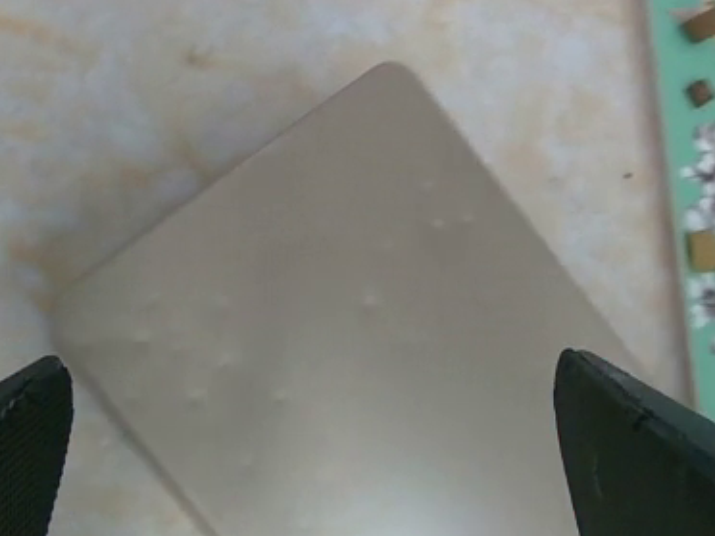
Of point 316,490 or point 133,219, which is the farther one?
point 133,219

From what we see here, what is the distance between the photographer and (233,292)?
1.116ft

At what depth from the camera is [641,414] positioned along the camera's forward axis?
11.4 centimetres

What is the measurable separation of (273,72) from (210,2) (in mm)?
49

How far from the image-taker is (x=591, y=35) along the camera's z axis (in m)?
0.520

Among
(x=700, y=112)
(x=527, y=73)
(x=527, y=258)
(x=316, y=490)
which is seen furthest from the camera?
(x=700, y=112)

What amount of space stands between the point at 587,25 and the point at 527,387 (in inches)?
10.07

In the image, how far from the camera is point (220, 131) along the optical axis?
42.2cm

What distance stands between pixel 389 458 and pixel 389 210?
10.8cm

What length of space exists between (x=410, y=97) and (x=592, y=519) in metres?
0.282

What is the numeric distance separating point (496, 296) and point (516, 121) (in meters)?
0.146

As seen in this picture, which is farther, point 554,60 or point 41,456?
point 554,60

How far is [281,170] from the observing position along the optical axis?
0.358m

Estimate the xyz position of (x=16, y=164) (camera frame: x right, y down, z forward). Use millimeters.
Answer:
(-162, -49, 384)

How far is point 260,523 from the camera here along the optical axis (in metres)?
0.326

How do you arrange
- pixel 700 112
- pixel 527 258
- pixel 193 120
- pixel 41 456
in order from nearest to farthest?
pixel 41 456 < pixel 527 258 < pixel 193 120 < pixel 700 112

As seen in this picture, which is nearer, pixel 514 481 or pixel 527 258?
pixel 514 481

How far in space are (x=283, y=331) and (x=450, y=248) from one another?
0.287 ft

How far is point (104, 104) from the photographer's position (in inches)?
15.92

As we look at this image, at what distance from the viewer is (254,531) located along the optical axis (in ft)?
1.066

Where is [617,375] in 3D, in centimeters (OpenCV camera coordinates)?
(4.0, 1.7, 13.2)

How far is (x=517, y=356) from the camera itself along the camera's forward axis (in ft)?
1.248

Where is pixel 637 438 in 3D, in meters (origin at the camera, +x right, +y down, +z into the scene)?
(0.037, 0.023, 0.113)
